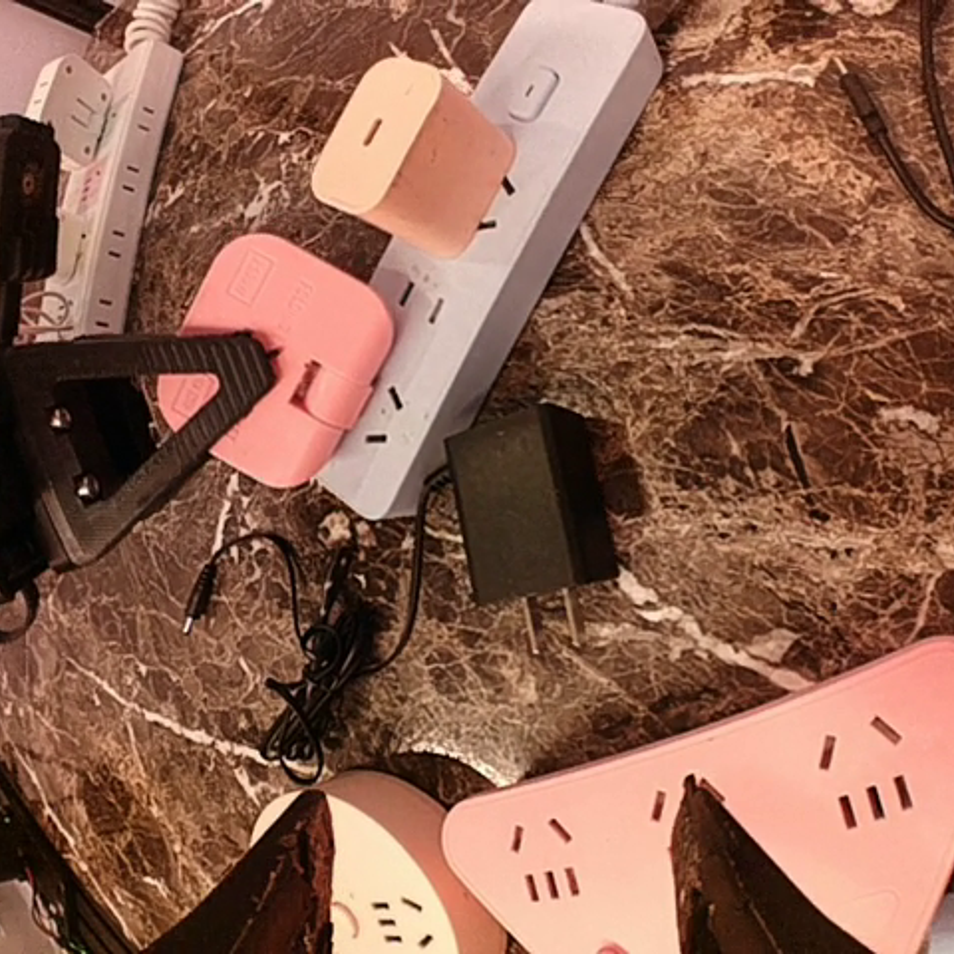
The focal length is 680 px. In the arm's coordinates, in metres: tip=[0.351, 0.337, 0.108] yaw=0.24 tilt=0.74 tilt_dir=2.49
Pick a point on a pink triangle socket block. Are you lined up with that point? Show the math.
Pink triangle socket block: pixel (835, 776)
Going straight down, the gripper lands at: (681, 699)
Error right in the picture: about 0.045 m
Error up in the picture: about -0.009 m
Picture right, in the arm's axes = (cos(yaw), sin(yaw)) = (cos(0.24), sin(0.24)) = (0.971, 0.238)
Picture up, in the arm's axes = (-sin(yaw), cos(yaw)) = (-0.238, 0.971)
Move = error right * picture right + error up * picture up = 0.045 * (0.971, 0.238) + (-0.009) * (-0.238, 0.971) = (0.046, 0.002) m
New position = tip + move = (0.351, 0.337) + (0.046, 0.002) = (0.397, 0.339) m
Distance to move = sqrt(0.046^2 + 0.002^2) = 0.046 m
Lined up (within 0.02 m)? 0.046 >= 0.02, so no
